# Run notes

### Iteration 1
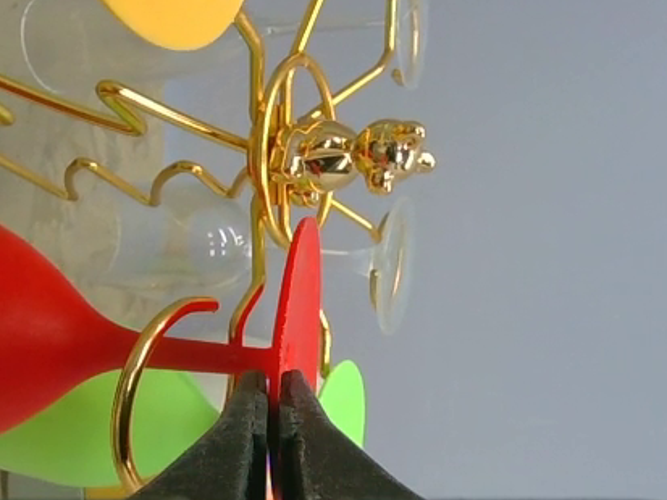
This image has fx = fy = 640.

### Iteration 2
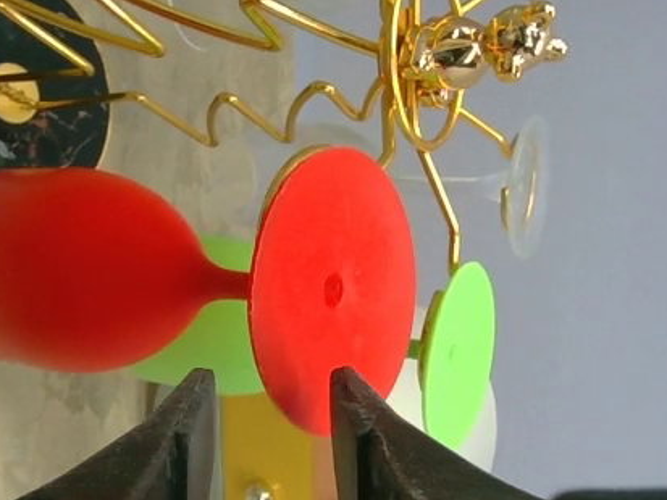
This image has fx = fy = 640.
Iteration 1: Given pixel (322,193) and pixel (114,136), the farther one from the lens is pixel (114,136).
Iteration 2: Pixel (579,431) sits 59.5cm from the camera.
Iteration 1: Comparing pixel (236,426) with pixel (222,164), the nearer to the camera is pixel (236,426).
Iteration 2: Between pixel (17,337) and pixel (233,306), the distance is 9.8cm.
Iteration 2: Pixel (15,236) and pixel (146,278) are 4.8cm apart.
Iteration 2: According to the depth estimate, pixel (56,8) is 40.0cm from the camera.
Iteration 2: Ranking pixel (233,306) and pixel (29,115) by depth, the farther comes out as pixel (29,115).
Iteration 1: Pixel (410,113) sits 57.9cm from the camera.
